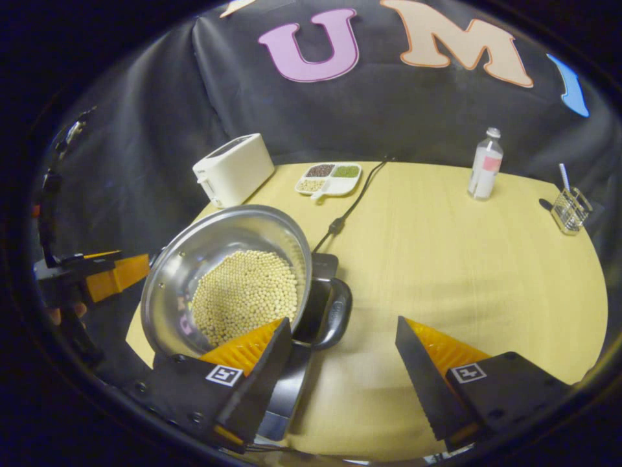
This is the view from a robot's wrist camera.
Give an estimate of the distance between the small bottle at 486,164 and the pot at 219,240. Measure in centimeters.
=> about 53.5 centimeters
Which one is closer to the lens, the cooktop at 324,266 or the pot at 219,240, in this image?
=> the cooktop
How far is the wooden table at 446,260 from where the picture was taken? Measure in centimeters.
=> about 29.2 centimeters
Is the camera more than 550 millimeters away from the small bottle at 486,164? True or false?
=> false
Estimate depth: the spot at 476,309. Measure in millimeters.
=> about 213 millimeters
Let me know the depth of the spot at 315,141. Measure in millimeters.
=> about 603 millimeters
